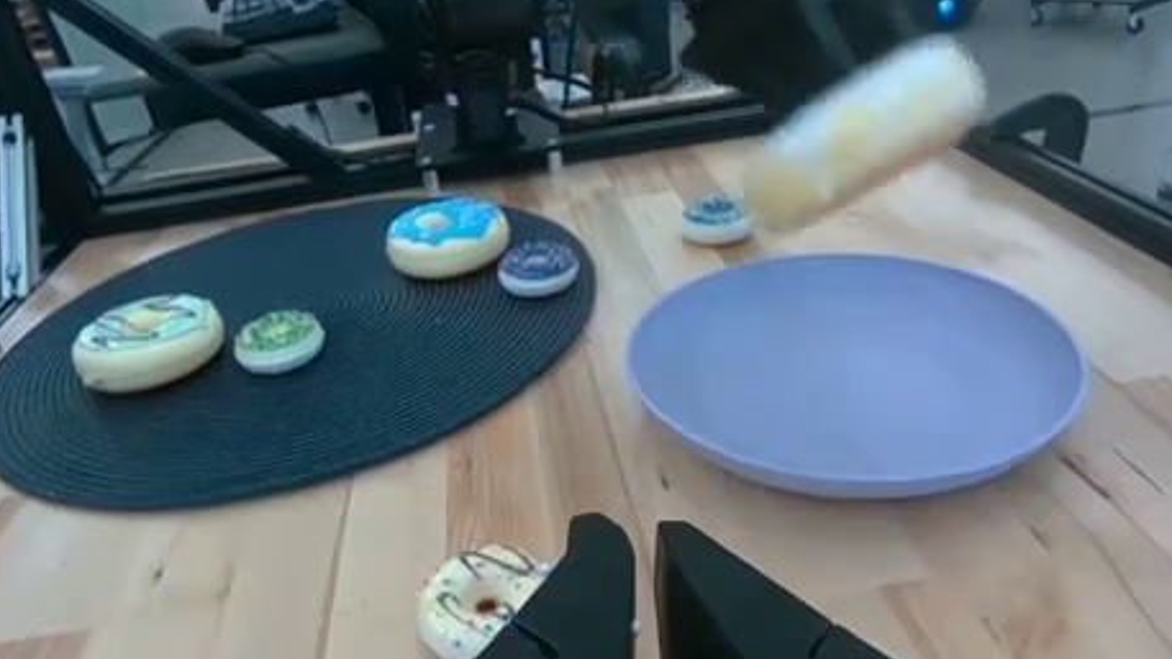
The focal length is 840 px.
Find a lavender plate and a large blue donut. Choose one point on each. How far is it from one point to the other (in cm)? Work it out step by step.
Lavender plate: pixel (857, 375), depth ≈ 39.3 cm
Large blue donut: pixel (470, 214), depth ≈ 56.6 cm
Offset across the image ≈ 23.3 cm
Depth offset = 56.6 − 39.3 = 17.3 cm
Distance = √(offset across the image² + depth offset²) = √(23.3² + 17.3²) = 29.0 cm
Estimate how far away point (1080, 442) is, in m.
0.34
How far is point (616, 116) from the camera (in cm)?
75.2
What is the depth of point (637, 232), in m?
0.58
